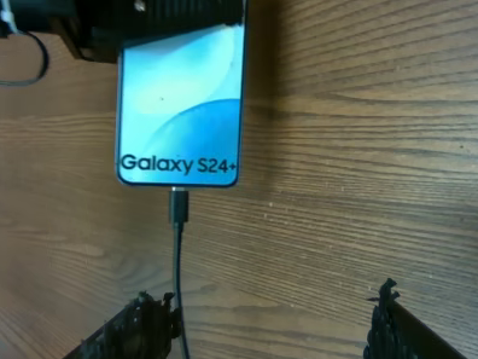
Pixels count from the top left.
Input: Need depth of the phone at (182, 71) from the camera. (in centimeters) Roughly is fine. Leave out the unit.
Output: 24
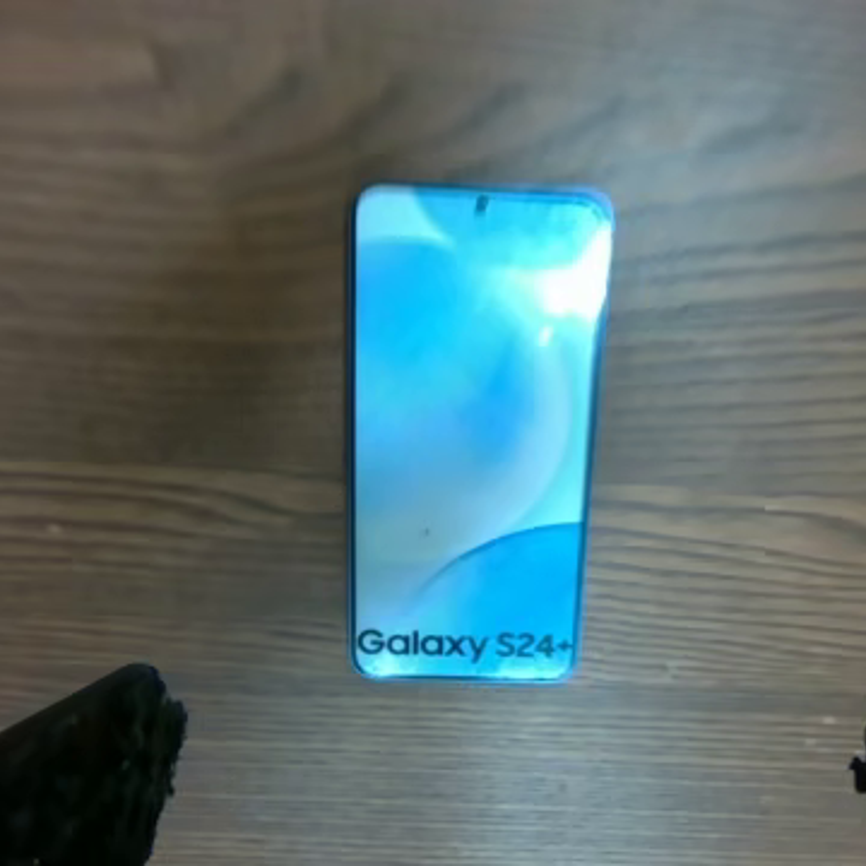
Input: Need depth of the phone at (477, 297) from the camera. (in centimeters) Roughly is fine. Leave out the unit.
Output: 23
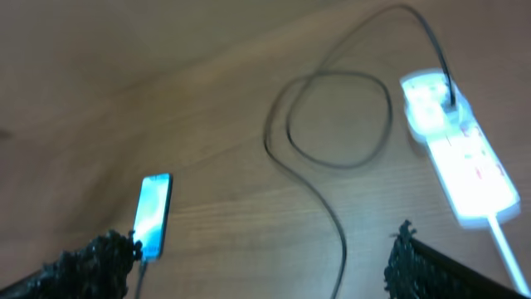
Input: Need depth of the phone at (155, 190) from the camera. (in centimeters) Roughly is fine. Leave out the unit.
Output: 54
